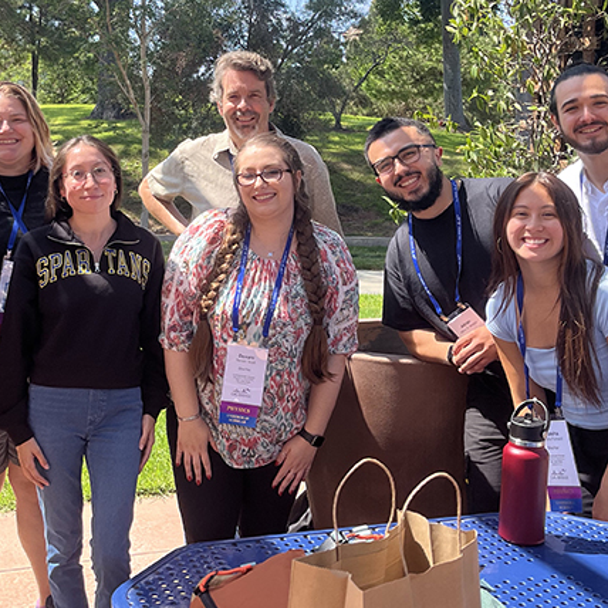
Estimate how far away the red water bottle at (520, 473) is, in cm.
234.2
